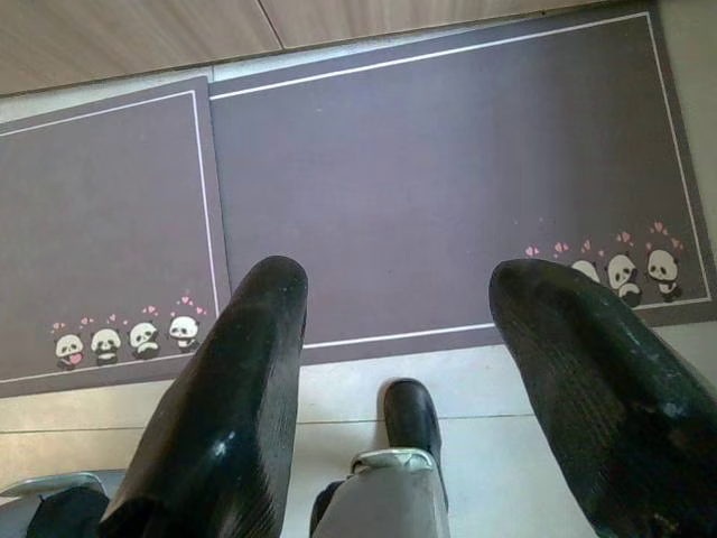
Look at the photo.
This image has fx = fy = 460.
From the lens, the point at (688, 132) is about 609 mm away.
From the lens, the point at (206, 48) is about 663 mm away.
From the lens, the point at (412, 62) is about 672 mm away.
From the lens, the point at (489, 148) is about 644 mm away.
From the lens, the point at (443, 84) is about 663 mm away.
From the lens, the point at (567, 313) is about 72 mm away.
